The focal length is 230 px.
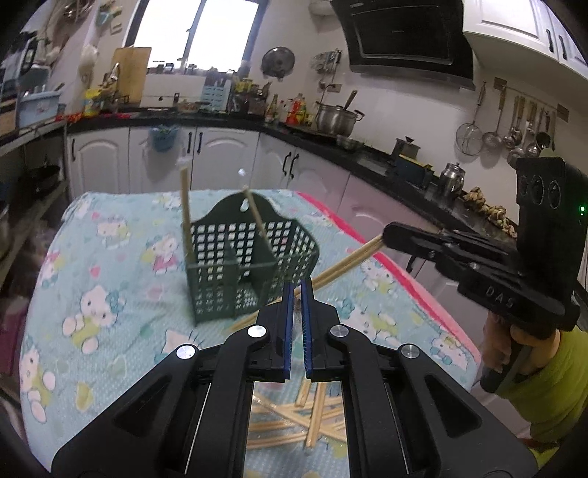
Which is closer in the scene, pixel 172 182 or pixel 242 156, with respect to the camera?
pixel 172 182

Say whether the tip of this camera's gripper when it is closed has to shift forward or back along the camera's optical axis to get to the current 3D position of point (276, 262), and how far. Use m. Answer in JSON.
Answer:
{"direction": "forward", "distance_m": 0.150}

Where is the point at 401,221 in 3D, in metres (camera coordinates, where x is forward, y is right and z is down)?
(0.625, 0.321, -0.039)

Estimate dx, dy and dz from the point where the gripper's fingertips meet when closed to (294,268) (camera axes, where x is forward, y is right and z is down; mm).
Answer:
(175, 1, 11)

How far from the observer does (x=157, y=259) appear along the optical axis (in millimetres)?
358

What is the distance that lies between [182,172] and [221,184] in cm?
125.0

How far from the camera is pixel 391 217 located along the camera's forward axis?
0.652 metres

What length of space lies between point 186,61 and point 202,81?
0.850ft

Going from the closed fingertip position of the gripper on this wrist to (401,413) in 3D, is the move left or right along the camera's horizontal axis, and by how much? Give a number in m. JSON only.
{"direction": "right", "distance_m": 0.034}

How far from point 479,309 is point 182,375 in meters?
0.651

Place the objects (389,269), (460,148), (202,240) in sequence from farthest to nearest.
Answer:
1. (460,148)
2. (389,269)
3. (202,240)

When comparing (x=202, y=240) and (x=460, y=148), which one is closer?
(x=202, y=240)

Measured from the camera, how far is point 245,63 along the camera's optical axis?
4.851ft

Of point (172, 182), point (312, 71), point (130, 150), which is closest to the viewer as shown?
point (130, 150)

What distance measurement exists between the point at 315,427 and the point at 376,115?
151.5 cm

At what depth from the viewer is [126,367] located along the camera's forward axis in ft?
0.591

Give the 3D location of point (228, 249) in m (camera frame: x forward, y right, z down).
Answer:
(0.298, -0.089, 0.020)

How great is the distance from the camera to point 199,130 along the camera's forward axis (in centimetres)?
114.0

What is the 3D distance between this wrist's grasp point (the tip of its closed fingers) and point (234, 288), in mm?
166

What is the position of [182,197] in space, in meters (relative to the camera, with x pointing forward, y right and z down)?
(0.247, -0.134, -0.045)

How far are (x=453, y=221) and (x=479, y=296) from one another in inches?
18.95

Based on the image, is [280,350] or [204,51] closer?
[280,350]

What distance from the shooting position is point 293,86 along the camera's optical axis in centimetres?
172.4

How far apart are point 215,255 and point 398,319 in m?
0.340

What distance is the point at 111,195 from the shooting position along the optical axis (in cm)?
49.0

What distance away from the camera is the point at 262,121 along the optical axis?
1.645 metres

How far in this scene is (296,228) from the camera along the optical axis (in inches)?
13.93
